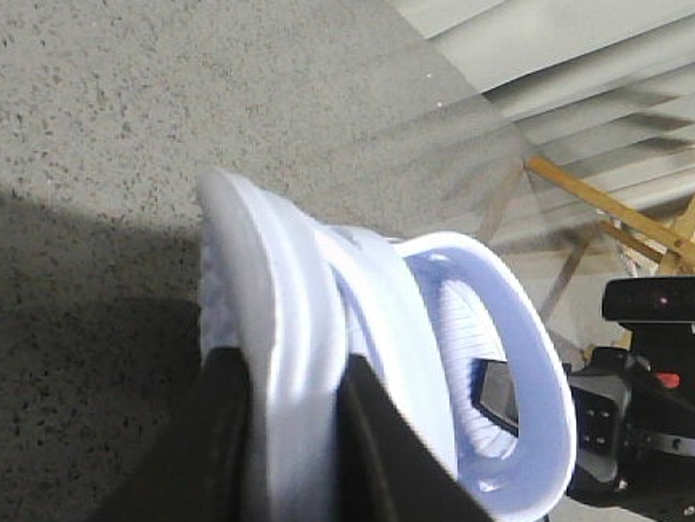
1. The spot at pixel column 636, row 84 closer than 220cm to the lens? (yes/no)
yes
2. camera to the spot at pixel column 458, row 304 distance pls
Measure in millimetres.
309mm
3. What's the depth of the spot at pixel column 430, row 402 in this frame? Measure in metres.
0.171m
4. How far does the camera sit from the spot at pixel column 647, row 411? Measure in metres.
0.378m
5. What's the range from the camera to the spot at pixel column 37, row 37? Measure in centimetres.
26.0cm
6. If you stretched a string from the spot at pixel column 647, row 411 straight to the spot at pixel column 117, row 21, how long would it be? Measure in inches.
11.3in
